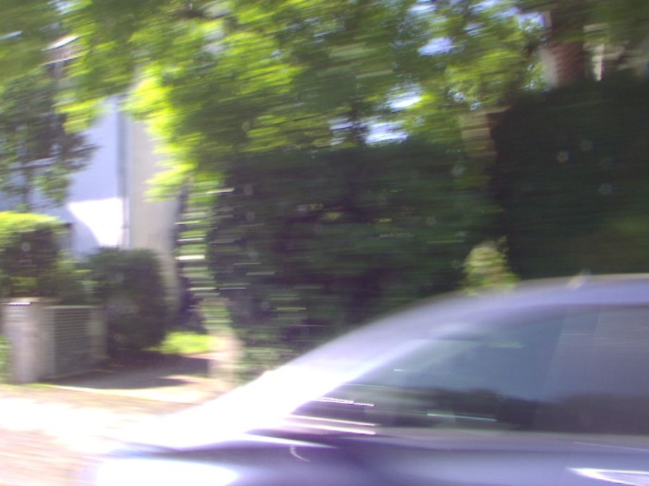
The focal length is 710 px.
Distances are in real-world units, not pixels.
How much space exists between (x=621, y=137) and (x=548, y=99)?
720 mm

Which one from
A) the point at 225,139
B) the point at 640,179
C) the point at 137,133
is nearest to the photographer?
the point at 640,179

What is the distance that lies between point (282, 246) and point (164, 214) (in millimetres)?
11019

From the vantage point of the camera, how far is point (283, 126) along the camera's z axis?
26.1 ft

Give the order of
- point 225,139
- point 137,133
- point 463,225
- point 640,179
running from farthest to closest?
point 137,133
point 225,139
point 463,225
point 640,179

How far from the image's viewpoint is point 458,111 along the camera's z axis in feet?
39.8

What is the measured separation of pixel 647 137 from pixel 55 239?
24.9ft

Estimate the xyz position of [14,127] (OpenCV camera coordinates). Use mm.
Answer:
(-5318, -1947, 11580)

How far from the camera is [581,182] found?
6.64m

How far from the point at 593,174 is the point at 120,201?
12707mm

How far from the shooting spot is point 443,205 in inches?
267

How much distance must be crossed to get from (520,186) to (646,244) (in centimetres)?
111

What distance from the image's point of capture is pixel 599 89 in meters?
6.77

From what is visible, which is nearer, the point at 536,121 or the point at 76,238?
the point at 536,121

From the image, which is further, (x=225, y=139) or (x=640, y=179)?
(x=225, y=139)

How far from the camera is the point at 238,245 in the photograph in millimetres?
7553

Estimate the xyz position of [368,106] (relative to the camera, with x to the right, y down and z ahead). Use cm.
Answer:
(42, -136, 766)

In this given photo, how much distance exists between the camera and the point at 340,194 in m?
7.07

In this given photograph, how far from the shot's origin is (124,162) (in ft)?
55.6

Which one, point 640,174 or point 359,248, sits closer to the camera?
point 640,174

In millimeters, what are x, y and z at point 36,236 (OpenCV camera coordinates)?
(-4173, -103, 9767)

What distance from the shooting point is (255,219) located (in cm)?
744

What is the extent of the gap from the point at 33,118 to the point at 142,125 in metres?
5.52
